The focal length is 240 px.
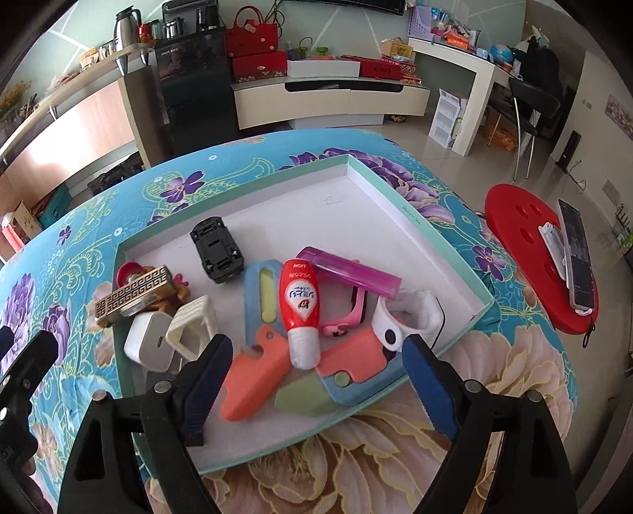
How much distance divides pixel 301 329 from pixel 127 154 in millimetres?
1699

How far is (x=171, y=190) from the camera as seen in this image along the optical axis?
0.279 meters

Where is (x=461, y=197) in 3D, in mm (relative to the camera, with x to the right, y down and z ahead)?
(751, -383, 1043)

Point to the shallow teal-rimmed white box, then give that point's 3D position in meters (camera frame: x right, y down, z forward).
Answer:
(447, 252), at (0.121, -0.017, 0.198)

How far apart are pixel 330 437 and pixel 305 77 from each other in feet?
4.808

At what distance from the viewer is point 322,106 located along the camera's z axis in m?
1.134

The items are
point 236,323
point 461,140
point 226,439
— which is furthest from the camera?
point 461,140

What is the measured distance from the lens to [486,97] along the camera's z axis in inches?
35.66

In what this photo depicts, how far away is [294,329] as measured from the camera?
0.484 ft

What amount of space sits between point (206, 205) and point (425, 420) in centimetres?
28.2

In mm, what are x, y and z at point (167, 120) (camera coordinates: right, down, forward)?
(-905, -923, 1060)

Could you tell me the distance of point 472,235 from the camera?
0.239m

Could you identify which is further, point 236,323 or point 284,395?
point 236,323

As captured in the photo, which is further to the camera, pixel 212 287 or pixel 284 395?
pixel 212 287

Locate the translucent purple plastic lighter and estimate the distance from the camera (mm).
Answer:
[350, 272], 174 mm

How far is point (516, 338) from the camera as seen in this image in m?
0.169

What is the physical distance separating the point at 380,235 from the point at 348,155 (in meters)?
0.115

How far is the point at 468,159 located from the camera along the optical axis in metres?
1.302

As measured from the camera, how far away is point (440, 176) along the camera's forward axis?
1124 millimetres
